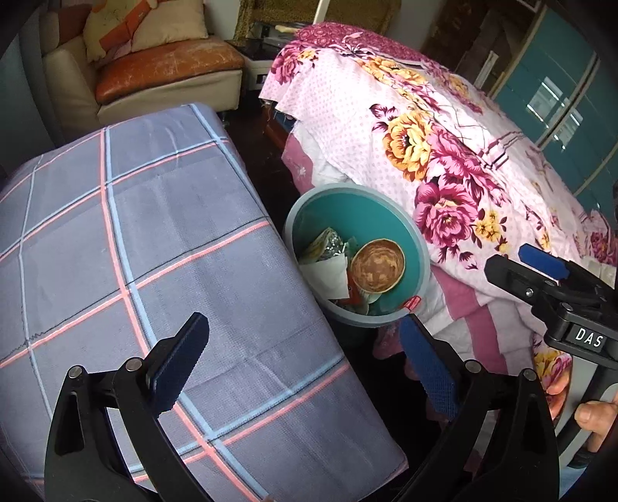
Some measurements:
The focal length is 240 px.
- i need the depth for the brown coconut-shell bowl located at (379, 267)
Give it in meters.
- about 0.440 meters
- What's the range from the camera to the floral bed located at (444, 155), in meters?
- about 0.315 meters
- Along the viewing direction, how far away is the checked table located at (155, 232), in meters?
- about 0.212 meters
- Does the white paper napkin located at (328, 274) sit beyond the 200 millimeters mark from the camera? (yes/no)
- yes
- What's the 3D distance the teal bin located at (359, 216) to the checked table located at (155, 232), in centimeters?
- about 34.6 centimeters
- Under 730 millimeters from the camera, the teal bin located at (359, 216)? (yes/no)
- yes
